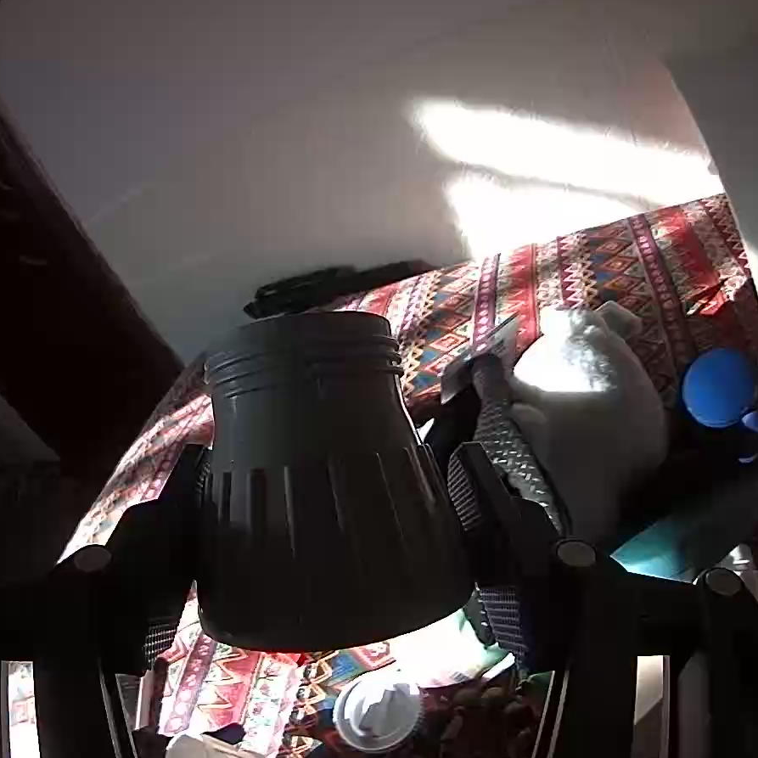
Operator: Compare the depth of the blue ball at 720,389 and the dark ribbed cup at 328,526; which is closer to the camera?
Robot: Weighing the blue ball at 720,389 against the dark ribbed cup at 328,526 for camera distance, the nearer is the dark ribbed cup.
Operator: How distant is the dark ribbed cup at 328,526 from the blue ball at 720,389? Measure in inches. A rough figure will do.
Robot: The real-world distance between the blue ball at 720,389 and the dark ribbed cup at 328,526 is approximately 11 in.
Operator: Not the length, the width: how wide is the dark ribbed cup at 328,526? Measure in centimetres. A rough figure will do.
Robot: In reality, the dark ribbed cup at 328,526 is 4 cm wide.
